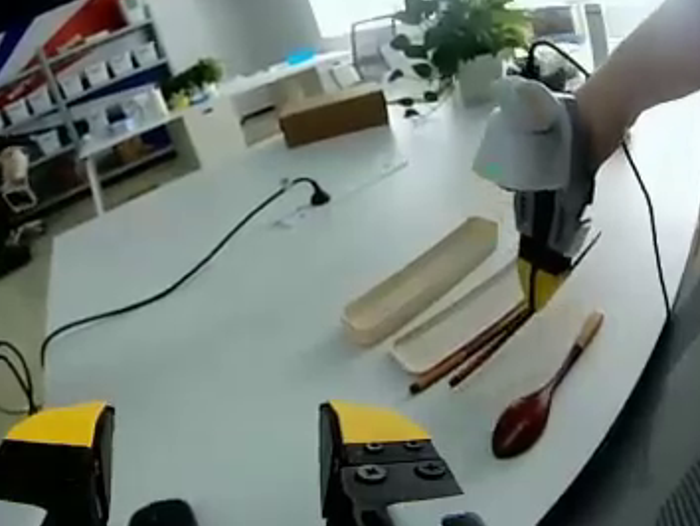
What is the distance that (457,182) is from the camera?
70.6cm

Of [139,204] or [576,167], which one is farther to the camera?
[139,204]

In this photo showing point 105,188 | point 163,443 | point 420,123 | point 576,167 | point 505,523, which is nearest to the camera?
point 505,523

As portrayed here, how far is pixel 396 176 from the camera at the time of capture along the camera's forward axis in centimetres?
78.4

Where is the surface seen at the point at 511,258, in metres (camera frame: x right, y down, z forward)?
(0.203, -0.001, 0.496)

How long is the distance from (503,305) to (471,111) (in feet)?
2.480

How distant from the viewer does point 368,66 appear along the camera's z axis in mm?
2783

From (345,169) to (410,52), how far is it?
43.7cm

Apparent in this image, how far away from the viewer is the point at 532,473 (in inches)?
10.59

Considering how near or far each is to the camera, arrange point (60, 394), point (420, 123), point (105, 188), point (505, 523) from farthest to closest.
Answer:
point (105, 188), point (420, 123), point (60, 394), point (505, 523)

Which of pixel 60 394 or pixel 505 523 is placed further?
pixel 60 394

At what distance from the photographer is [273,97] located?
13.035 feet

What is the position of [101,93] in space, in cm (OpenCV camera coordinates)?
(-295.1, -206.3, 413.1)

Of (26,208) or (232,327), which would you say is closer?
(232,327)

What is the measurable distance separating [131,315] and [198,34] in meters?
5.147

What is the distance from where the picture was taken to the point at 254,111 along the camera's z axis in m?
4.291

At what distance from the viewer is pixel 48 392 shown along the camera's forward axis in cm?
43.3

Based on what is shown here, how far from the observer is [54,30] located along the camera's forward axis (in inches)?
141.57

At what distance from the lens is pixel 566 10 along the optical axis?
6.257 ft

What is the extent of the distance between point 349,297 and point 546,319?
238 mm

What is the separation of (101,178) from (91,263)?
4.109m

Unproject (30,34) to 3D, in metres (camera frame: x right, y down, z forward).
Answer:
(-3.791, -2.826, 3.450)

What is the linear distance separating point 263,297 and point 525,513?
1.366 feet
